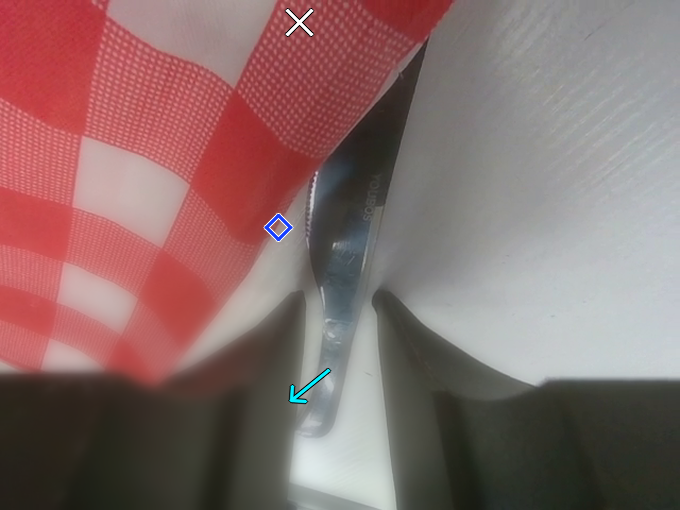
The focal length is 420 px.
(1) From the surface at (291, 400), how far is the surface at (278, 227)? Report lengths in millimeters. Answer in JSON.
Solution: {"result_mm": 52}
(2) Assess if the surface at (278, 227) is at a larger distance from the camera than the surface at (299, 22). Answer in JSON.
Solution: {"result": true}
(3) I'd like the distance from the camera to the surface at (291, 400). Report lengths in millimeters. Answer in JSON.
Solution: {"result_mm": 107}
